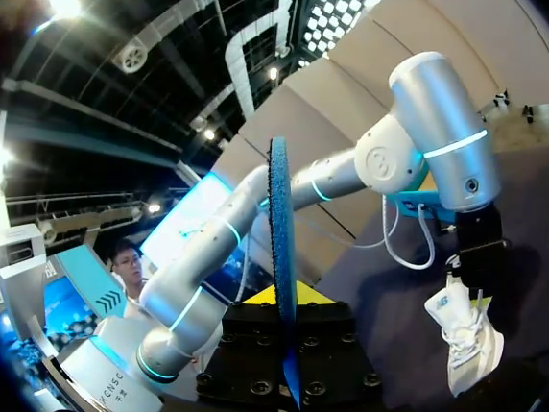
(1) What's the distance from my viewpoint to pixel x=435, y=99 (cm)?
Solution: 13.9 cm
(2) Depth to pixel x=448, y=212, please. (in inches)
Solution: 17.3 in
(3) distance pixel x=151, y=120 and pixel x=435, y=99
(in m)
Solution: 5.666 m
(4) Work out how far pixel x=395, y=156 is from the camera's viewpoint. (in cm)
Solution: 19.2 cm
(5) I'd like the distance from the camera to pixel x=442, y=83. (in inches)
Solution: 5.0 in
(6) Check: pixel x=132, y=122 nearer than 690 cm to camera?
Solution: yes
